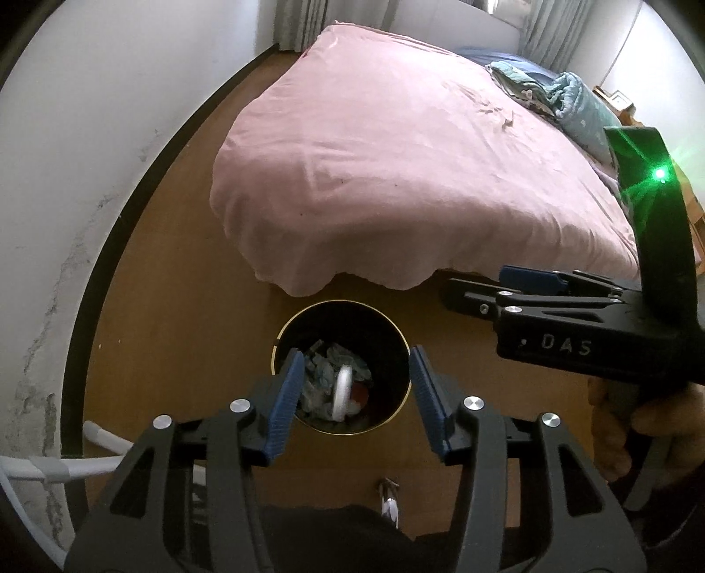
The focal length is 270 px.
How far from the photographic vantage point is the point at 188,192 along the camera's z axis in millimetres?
842

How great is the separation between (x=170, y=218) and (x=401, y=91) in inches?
34.41

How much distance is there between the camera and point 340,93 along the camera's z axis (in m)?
0.556

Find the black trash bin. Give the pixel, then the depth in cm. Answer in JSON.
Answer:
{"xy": [339, 303], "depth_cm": 49.0}

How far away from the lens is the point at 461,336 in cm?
77.0

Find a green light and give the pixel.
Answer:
(660, 174)

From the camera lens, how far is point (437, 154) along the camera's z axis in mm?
503

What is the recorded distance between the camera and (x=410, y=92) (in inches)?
26.44

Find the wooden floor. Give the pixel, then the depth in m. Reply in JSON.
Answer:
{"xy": [185, 309], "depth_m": 0.656}

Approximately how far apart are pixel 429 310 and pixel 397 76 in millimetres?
827

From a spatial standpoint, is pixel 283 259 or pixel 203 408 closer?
pixel 283 259

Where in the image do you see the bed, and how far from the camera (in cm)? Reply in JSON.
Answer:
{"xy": [397, 176], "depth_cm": 41.6}

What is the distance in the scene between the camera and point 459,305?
0.488 feet

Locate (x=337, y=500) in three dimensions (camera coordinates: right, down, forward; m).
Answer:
(-0.040, 0.521, 0.510)

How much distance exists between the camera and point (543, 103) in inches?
43.22

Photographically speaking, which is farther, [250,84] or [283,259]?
[250,84]

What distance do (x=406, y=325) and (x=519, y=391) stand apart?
453 millimetres

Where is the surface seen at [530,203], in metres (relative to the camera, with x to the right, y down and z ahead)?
(0.396, -0.187, 0.492)

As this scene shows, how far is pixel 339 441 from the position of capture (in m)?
0.585

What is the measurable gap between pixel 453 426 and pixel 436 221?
15.15 inches

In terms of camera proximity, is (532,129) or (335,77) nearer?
(335,77)
